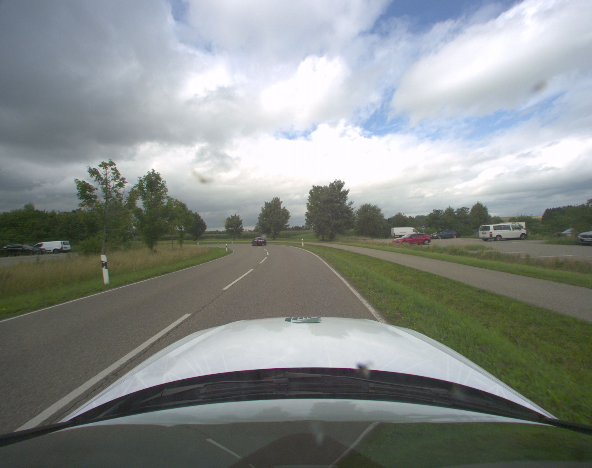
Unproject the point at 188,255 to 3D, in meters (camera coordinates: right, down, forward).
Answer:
(-9.63, 1.96, 19.17)

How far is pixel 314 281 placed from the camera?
23.3ft

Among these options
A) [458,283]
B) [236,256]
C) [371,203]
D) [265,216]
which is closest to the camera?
[458,283]

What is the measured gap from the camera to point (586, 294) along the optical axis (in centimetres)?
552

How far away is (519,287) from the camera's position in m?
6.40

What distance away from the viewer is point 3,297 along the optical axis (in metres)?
6.70

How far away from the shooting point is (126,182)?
14408 millimetres

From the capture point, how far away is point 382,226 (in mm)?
56949

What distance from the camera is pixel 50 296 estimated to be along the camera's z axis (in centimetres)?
591

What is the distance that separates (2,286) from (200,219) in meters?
75.8

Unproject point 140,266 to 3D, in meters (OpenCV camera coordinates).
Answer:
(-9.29, 1.93, 12.91)

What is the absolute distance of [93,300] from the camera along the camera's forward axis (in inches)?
219

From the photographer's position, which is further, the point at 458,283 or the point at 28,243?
the point at 28,243

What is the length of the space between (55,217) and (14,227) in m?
4.78

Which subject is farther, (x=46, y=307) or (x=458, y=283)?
(x=458, y=283)

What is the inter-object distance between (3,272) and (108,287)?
16.6 ft

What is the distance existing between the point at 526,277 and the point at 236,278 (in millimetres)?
9986

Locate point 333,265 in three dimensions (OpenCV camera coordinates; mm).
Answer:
(1563, 1529, 10513)

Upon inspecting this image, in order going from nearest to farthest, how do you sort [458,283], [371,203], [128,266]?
1. [458,283]
2. [128,266]
3. [371,203]

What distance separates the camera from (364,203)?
5133cm

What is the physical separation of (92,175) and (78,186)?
42.2 inches

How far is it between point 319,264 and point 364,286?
4833mm

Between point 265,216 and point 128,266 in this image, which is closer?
point 128,266
